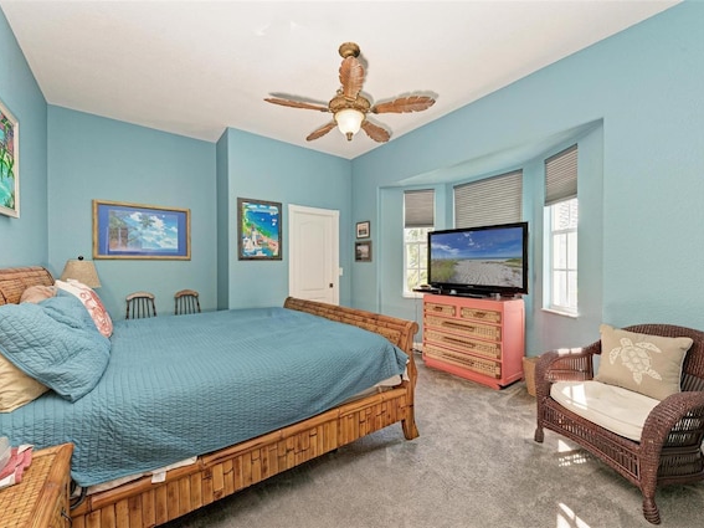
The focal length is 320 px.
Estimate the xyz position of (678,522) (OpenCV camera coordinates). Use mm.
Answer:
(1559, 1235, 1519)

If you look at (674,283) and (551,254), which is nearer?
(674,283)

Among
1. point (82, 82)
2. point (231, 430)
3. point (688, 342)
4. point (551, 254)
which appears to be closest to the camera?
point (231, 430)

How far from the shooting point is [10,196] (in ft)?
6.73

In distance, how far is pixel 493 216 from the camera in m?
3.90

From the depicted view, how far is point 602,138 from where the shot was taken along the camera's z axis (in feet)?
8.15

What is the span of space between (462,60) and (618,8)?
3.20 ft

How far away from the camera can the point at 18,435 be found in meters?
1.09

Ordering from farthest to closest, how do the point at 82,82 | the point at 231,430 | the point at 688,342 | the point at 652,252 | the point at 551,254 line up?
1. the point at 551,254
2. the point at 82,82
3. the point at 652,252
4. the point at 688,342
5. the point at 231,430

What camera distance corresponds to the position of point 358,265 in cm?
484

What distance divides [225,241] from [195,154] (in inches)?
48.2

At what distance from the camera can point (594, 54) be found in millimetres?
2408

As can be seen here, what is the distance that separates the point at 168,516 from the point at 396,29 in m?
3.06

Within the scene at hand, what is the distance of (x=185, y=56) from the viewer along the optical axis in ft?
8.07

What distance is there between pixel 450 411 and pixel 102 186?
13.8 feet

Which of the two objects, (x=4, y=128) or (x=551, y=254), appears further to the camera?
(x=551, y=254)

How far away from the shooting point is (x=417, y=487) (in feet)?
5.82

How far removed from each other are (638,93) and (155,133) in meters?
4.62

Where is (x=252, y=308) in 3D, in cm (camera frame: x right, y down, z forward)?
(-113, 51, 358)

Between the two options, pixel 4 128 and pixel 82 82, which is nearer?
pixel 4 128

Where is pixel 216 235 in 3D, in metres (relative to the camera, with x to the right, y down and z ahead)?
(-1.80, -0.38, 4.18)

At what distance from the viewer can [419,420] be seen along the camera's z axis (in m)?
2.53

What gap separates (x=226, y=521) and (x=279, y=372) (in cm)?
75
